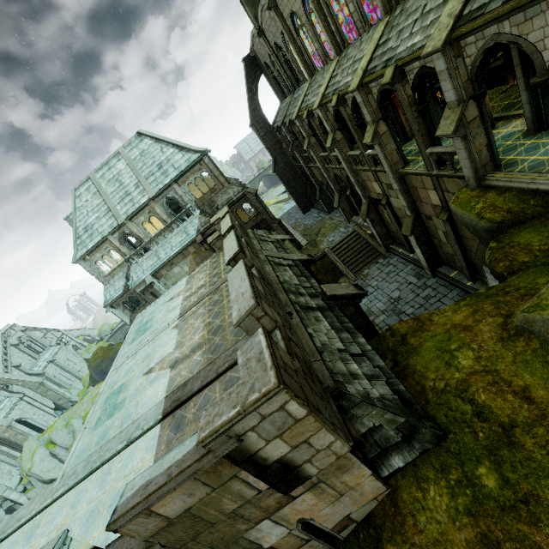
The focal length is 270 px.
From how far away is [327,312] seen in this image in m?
8.71

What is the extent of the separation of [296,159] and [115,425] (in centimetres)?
3450

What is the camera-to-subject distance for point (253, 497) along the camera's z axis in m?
4.29

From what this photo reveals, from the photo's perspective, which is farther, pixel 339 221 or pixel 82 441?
pixel 339 221

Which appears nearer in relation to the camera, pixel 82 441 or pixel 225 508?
pixel 225 508

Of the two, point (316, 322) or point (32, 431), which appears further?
point (32, 431)

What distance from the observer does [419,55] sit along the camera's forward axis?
10.6 meters

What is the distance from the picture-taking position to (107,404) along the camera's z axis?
10.8 m

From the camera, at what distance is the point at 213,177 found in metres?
29.9

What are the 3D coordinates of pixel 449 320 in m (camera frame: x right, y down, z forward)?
(4.12, 1.08, 6.44)

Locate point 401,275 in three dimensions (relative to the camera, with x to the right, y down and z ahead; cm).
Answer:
(1064, 11, 2292)

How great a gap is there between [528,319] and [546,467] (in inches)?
90.4

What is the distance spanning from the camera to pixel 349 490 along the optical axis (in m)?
4.77

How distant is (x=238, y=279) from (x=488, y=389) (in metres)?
5.58

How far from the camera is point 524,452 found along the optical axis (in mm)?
4148

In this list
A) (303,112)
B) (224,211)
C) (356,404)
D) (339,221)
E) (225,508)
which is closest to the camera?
(225,508)

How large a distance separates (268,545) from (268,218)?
28.6 m

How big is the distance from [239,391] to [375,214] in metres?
23.5

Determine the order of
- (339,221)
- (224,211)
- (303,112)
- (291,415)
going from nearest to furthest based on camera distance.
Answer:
(291,415), (224,211), (303,112), (339,221)

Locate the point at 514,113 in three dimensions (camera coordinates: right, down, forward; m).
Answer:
(11.66, -7.82, 13.35)

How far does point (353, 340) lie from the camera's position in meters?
7.43

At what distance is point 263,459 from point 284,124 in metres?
33.2

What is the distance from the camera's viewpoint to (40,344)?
159 feet
